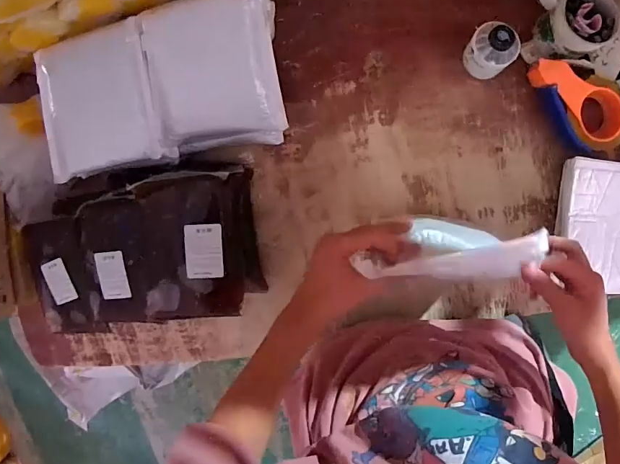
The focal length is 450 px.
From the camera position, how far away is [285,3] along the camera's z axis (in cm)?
60.7

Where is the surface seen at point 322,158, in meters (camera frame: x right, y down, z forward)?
(0.017, -0.105, 0.639)

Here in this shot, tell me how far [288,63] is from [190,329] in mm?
452

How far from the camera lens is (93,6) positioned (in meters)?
0.48

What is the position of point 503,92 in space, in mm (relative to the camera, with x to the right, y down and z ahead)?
(274, -208, 581)

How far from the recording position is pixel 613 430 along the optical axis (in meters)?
0.33

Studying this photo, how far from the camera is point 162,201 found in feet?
1.83

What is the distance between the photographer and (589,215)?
0.52 m

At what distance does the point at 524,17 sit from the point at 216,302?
23.68 inches

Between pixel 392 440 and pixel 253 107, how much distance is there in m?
0.43

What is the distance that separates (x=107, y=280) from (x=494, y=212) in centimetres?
57.3

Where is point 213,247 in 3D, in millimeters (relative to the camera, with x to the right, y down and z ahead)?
(-123, 19, 559)

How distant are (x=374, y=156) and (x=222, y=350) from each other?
1.313ft

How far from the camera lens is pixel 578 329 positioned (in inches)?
14.52

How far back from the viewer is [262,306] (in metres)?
0.70

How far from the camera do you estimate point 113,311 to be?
615 millimetres

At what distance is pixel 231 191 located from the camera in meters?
0.56
